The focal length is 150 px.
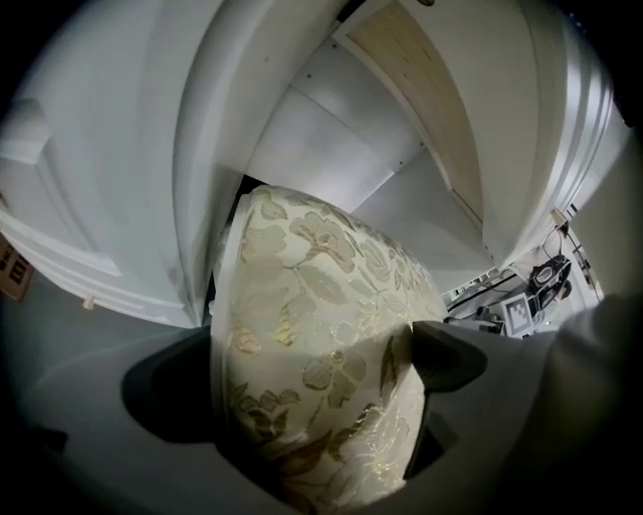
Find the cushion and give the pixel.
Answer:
[322,343]

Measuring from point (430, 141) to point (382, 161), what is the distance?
343mm

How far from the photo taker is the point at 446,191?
1.518ft

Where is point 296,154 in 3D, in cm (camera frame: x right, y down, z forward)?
(-9.7, -41.0, 53.2)

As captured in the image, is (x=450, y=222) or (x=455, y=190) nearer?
(x=455, y=190)

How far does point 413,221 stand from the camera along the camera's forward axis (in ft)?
1.850

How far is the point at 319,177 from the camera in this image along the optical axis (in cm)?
63.7

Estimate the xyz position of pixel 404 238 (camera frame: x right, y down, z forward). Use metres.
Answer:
(0.345, -0.078, 0.583)

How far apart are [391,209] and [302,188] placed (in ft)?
1.401

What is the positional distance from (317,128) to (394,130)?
29.8 cm

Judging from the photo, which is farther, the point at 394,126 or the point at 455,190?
the point at 394,126

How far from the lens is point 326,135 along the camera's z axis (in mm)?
475

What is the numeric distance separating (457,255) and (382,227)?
347 millimetres

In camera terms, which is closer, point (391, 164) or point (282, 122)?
point (282, 122)

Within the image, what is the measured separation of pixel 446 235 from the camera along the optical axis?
44.8 centimetres

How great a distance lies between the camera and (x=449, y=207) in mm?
448

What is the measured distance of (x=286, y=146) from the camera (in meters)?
0.497

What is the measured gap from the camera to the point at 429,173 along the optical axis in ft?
1.716
